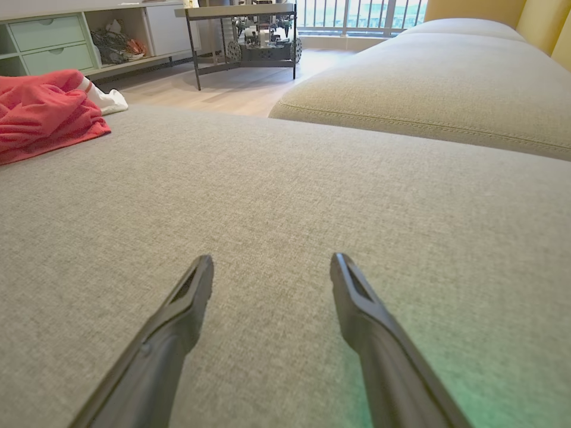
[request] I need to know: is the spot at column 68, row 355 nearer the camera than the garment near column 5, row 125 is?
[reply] yes
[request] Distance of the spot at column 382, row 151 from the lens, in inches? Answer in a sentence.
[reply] From where the picture was taken, the spot at column 382, row 151 is about 9.2 inches away.
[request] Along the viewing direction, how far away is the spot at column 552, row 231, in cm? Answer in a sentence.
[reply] Measured from the camera, the spot at column 552, row 231 is 14.5 centimetres away.
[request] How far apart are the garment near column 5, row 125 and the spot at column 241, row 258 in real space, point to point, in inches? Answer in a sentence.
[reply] Measured point to point, the garment near column 5, row 125 and the spot at column 241, row 258 are 9.8 inches apart.
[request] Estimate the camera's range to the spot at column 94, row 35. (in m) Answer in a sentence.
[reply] The camera sees the spot at column 94, row 35 at a depth of 2.134 metres.
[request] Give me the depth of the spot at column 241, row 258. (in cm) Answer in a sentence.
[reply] The distance from the camera to the spot at column 241, row 258 is 13.0 centimetres.
